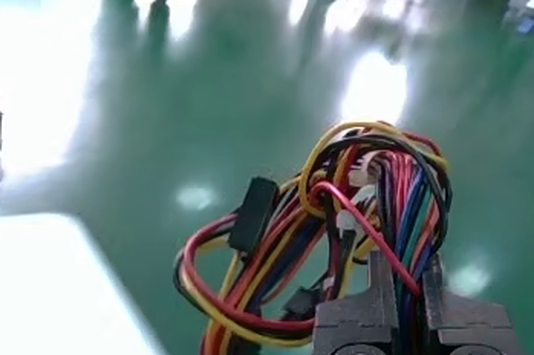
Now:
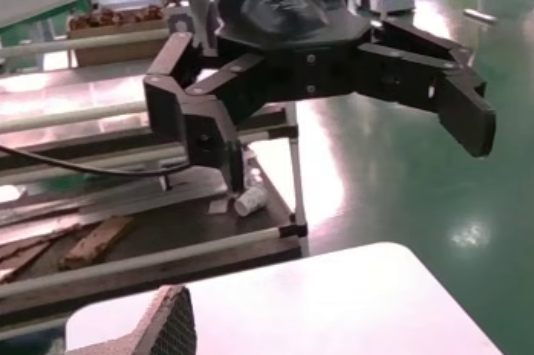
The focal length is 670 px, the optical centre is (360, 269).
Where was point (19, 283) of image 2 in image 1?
out of view
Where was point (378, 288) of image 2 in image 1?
[34, 266]
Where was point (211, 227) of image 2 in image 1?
out of view
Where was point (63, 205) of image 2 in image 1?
out of view
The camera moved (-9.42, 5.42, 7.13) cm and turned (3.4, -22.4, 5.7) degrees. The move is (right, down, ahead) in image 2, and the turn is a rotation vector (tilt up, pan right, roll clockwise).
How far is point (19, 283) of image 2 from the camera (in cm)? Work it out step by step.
Same point in image 1: out of view, so can't triangulate
Depth ≈ 145.3 cm
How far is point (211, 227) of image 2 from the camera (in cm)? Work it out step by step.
Same point in image 1: out of view, so can't triangulate
Depth ≈ 162.9 cm
